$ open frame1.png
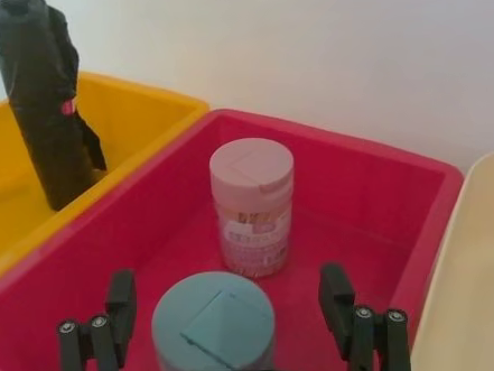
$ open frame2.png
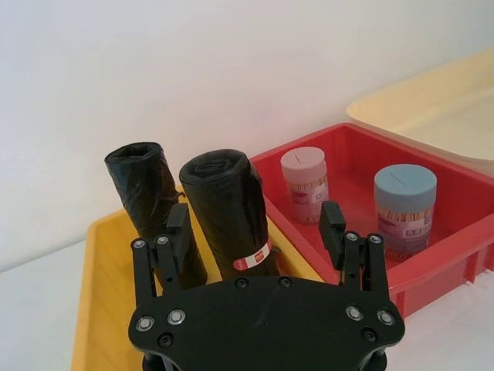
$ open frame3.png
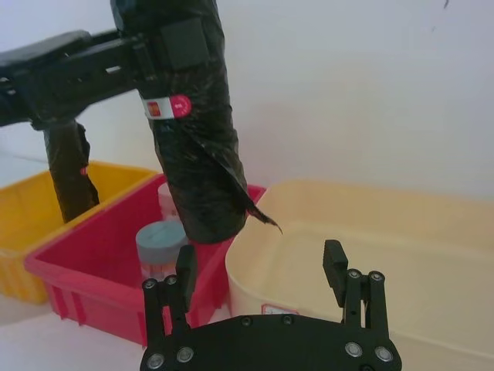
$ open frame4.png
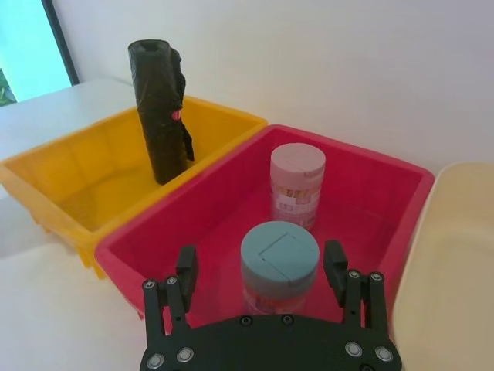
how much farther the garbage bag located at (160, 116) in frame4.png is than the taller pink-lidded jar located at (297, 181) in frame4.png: 2.2 inches.
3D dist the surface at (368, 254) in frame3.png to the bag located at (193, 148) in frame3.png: 13.0 inches.
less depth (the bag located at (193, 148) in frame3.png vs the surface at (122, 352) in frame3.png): The bag located at (193, 148) in frame3.png.
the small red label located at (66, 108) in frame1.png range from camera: 11.9 inches.
